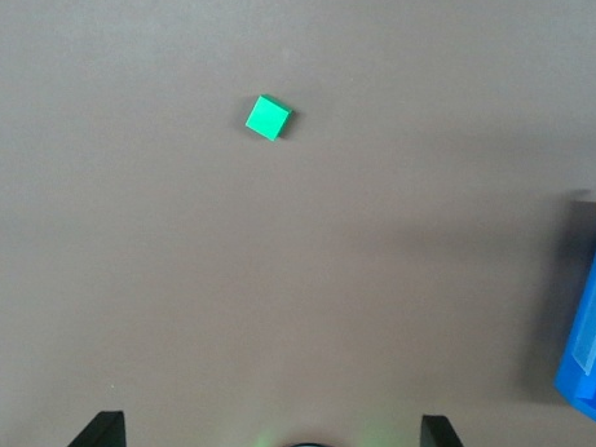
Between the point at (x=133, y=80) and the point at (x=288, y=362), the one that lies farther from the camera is the point at (x=288, y=362).
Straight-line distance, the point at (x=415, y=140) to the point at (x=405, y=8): 5.2 inches.
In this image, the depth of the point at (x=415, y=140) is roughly 21.8 inches.
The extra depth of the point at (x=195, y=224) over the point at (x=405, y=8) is 3.7 inches.
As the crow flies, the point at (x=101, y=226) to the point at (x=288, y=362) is 11.7 inches.
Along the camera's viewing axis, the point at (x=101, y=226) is 24.7 inches out.
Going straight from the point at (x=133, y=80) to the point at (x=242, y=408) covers 17.7 inches.
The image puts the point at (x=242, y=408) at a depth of 27.2 inches.
